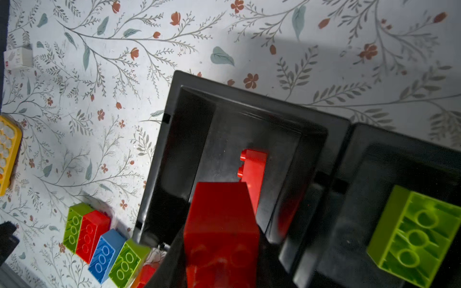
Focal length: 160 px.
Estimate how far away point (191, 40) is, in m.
0.20
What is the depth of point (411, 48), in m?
0.14
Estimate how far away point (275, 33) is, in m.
0.17
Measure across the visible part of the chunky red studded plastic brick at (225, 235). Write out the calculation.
Actual size ≈ 3.2 cm
Edges: (183, 235), (259, 235)
Size in pixels = 259 − 183 = 76 px
